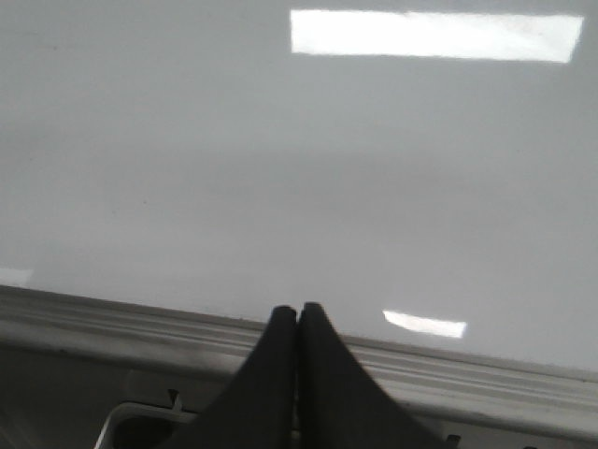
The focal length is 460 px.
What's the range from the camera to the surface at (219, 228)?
0.166 metres

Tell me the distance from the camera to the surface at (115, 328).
0.165 metres

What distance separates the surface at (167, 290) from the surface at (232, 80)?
0.080 metres

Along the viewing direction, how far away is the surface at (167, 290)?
0.167 metres

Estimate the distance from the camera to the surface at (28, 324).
0.166 metres

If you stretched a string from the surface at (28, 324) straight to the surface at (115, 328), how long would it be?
0.032 metres

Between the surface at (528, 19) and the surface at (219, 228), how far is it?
0.131 metres

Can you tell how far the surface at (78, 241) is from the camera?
0.170 metres

